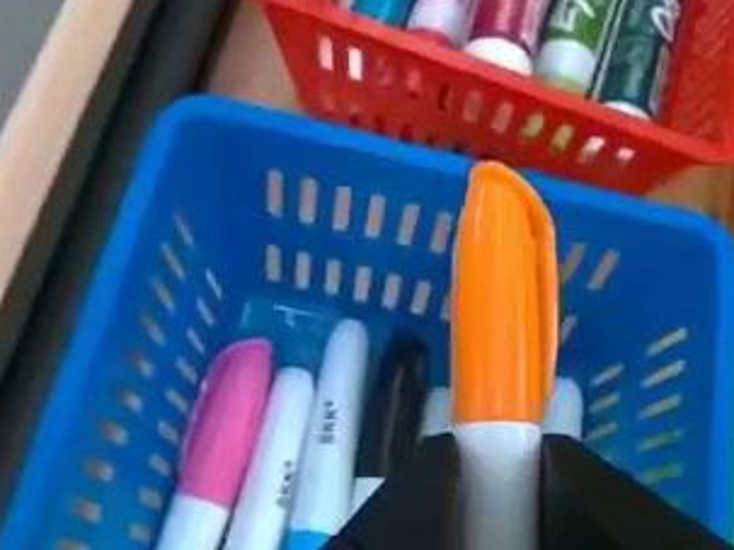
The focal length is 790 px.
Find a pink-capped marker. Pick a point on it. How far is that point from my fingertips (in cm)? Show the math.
Where the fingertips would meet: pixel (504, 476), depth ≈ 11.0 cm
Pink-capped marker: pixel (228, 405), depth ≈ 16.9 cm
Ahead = object depth − fingertip depth = 16.9 − 11.0 = 5.9 cm
Right of the fingertips ≈ -5.4 cm
Down from the fingertips ≈ -0.5 cm
Distance = √(ahead² + right² + down²) = √(5.9² + (-5.4)² + (-0.5)²) = 8.0 cm
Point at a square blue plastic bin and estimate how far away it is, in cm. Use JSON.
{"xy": [284, 226], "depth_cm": 16.7}
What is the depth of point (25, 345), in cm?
16.4
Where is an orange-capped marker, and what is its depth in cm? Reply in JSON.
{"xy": [505, 248], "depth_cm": 10.6}
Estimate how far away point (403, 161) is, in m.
0.146
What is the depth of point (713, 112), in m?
0.176
